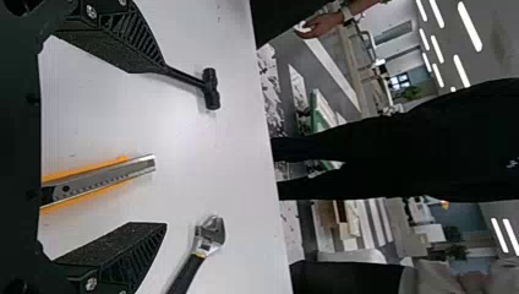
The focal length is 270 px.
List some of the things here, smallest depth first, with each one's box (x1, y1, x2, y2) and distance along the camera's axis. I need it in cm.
1. orange utility knife: [40, 154, 155, 212], 23.1 cm
2. adjustable wrench: [168, 216, 225, 294], 35.1 cm

